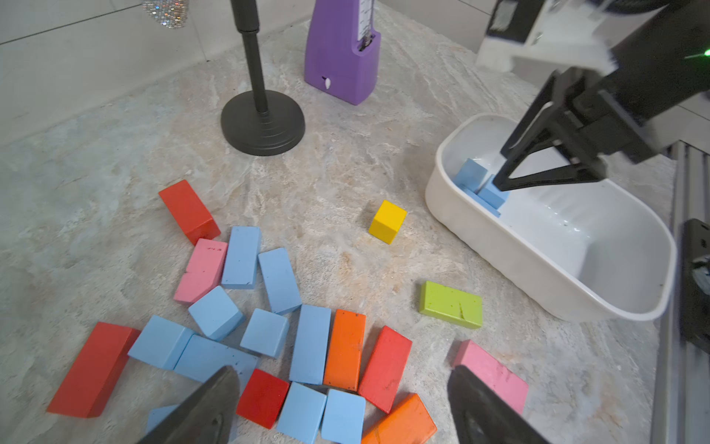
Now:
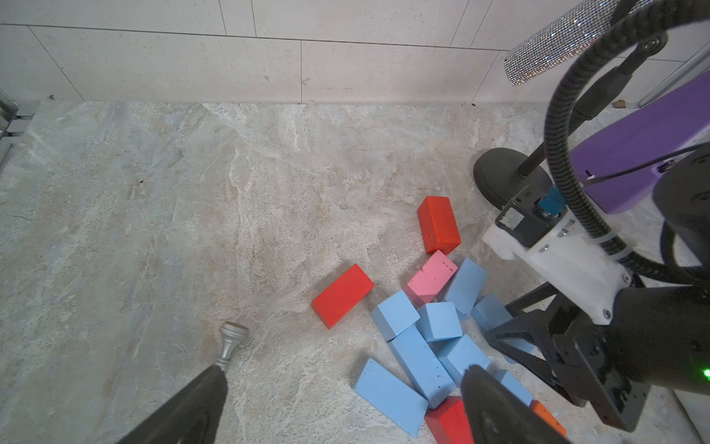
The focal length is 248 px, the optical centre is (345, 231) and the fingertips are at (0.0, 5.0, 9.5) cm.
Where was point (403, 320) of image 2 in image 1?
[165, 345]
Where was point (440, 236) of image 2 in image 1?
[187, 226]
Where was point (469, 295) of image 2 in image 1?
[246, 262]
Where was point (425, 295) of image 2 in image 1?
[198, 296]
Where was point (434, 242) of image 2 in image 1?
[186, 236]
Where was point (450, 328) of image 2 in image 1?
[224, 313]
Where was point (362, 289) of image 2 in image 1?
[115, 345]
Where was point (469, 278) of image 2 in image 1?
[241, 246]
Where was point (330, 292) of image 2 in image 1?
[74, 375]
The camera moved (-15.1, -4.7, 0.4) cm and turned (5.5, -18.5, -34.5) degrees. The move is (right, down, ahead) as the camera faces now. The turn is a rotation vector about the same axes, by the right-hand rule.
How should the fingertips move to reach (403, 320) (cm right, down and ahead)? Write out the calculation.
Same point in image 1: (165, 345)
Lens distortion: small
Without the rotation = (165, 345) rotated by (-5.5, 18.5, 34.5) degrees = (229, 266)
Disparity in x = 229 - 403 = -174 px
Pixels from centre = 229 - 345 = -116 px
Depth = (focal length * move right - pixels from centre * move ahead) / disparity = (248 * (-15.1) - (-116) * 0.4) / (-174) = (-3744.8 - (-46.4)) / (-174) = -3698.4 / (-174) = 21.3 cm
Right of the camera ≈ 5.0 cm
Down from the camera ≈ 7.0 cm
Offset = (right, down, depth) - fingertips = (5.0, 7.0, 21.3) - (0.0, 5.0, 9.5) = (5.0, 2.0, 11.8) cm
Would closing now pinch that exact spot? no
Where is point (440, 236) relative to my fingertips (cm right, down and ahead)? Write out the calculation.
Same point in image 1: (187, 226)
Lens distortion: small
Without the rotation = (187, 226) rotated by (-5.5, 18.5, 34.5) degrees = (299, 192)
Disparity in x = 299 - 440 = -141 px
Pixels from centre = 299 - 345 = -46 px
Depth = (focal length * move right - pixels from centre * move ahead) / disparity = (248 * (-15.1) - (-46) * 0.4) / (-141) = (-3744.8 - (-18.4)) / (-141) = -3726.4 / (-141) = 26.4 cm
Right of the camera = (x - centre x) * depth / focal length = (440 - 345) * 26.4 / 248 = 10.1 cm
Down from the camera = (y - centre y) * depth / focal length = (236 - 231) * 26.4 / 248 = 0.5 cm
Offset = (right, down, depth) - fingertips = (10.1, 0.5, 26.4) - (0.0, 5.0, 9.5) = (10.1, -4.5, 16.9) cm
Would closing now pinch that exact spot? no
